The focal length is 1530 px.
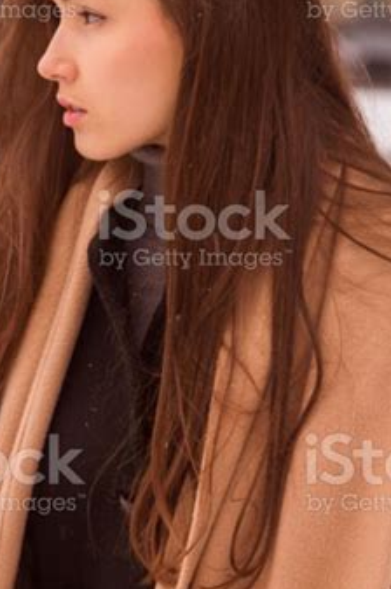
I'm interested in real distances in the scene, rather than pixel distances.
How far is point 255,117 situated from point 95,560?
25.5 inches

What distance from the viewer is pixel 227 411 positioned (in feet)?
6.38

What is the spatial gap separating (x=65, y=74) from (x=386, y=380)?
0.58m

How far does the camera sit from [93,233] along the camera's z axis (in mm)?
2190

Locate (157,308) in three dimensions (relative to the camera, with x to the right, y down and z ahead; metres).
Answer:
(-0.05, 0.02, 2.11)

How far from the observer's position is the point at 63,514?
7.06 ft

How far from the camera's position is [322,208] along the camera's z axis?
6.41 feet

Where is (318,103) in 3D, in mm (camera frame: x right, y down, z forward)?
(164, -253, 2028)

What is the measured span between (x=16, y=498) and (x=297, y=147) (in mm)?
633

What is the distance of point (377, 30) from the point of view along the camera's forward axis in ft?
88.9

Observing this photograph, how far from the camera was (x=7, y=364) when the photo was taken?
2265 millimetres

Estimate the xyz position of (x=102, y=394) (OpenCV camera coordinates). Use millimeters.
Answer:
(-130, 139, 2145)

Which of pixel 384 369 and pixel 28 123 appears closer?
pixel 384 369

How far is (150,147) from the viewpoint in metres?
2.11

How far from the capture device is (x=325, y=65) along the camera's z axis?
207 cm

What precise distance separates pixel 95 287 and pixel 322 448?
0.46 m

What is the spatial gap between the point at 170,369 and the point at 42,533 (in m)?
0.37

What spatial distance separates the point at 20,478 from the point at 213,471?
0.33m

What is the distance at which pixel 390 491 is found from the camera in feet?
6.17

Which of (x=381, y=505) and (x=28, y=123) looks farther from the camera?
(x=28, y=123)
